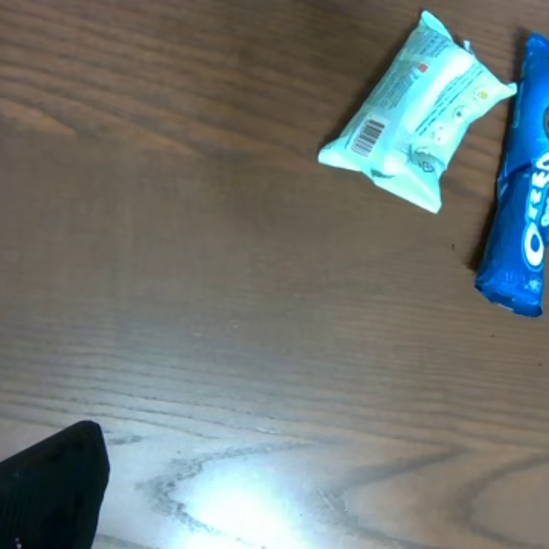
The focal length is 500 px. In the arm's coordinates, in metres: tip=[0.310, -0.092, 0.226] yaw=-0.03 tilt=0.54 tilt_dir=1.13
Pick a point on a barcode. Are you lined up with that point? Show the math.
Barcode: pixel (363, 142)
Going straight down, the gripper lands at: (253, 337)
Error right in the picture ≈ 0.064 m
Error up in the picture ≈ 0.124 m
Picture right, in the arm's axes = (cos(yaw), sin(yaw)) = (cos(-0.03), sin(-0.03)) = (1.000, -0.030)
Picture up, in the arm's axes = (-sin(yaw), cos(yaw)) = (0.030, 1.000)
Move = error right × picture right + error up × picture up = 0.064 × (1.000, -0.030) + 0.124 × (0.030, 1.000) = (0.068, 0.122) m
Goal = tip + move = (0.310, -0.092) + (0.068, 0.122) = (0.378, 0.030) m
Length of the move = √(0.068² + 0.122²) = 0.140 m
Lined up (within 0.02 m)? 0.140 ≥ 0.02, so no
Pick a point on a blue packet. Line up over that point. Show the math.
Blue packet: pixel (534, 177)
Going straight down, the gripper lands at: (253, 337)
Error right in the picture ≈ 0.183 m
Error up in the picture ≈ 0.110 m
Picture right, in the arm's axes = (cos(yaw), sin(yaw)) = (cos(-0.03), sin(-0.03)) = (1.000, -0.030)
Picture up, in the arm's axes = (-sin(yaw), cos(yaw)) = (0.030, 1.000)
Move = error right × picture right + error up × picture up = 0.183 × (1.000, -0.030) + 0.110 × (0.030, 1.000) = (0.186, 0.105) m
Goal = tip + move = (0.310, -0.092) + (0.186, 0.105) = (0.496, 0.013) m
Length of the move = √(0.186² + 0.105²) = 0.214 m
Already lined up (within 0.02 m)? 0.214 ≥ 0.02, so no
